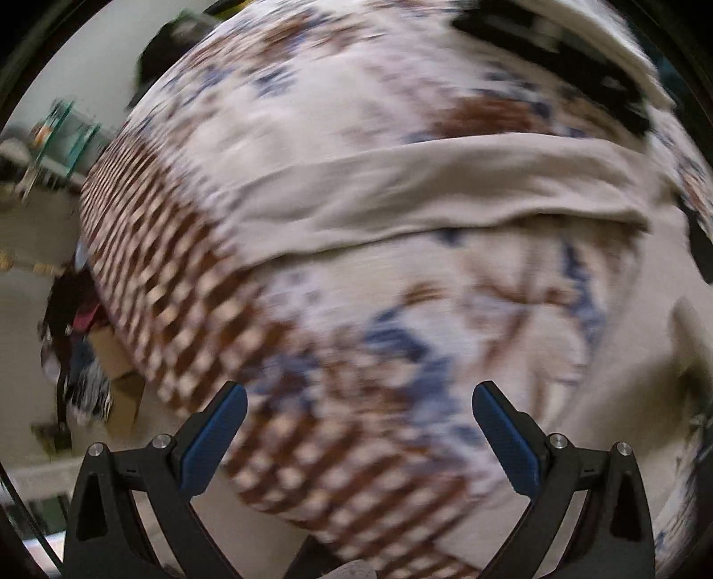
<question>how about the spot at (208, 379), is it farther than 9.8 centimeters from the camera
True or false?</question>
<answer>True</answer>
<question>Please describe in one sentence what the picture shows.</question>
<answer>Two black gripper fingers with blue inner pads are held over a bed with a floral and checked cover, on which a beige piece of clothing is spread out, while assorted items lie on the floor to the left.</answer>
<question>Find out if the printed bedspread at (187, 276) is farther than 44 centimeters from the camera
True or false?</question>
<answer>False</answer>
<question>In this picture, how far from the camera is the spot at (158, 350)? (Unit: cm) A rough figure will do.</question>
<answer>24 centimeters</answer>
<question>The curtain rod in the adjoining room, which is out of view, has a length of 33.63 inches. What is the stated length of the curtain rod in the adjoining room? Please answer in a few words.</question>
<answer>33.63 inches</answer>
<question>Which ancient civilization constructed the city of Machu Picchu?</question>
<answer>Machu Picchu was constructed by the Inca civilization.</answer>
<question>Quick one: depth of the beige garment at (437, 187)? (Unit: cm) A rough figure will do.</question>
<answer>19 centimeters</answer>
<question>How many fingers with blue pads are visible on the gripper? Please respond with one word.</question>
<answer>Two</answer>
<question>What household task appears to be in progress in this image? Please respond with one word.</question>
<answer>Folding</answer>
